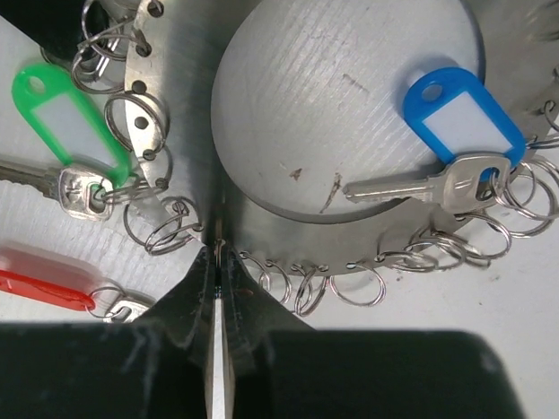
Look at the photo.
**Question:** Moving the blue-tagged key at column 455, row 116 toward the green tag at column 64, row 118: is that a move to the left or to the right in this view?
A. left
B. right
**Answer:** A

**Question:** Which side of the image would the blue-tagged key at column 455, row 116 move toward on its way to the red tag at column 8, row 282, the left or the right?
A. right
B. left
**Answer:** B

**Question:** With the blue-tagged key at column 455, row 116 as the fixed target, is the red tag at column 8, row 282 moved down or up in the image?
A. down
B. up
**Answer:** B

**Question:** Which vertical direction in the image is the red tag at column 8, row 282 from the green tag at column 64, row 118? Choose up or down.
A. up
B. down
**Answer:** B

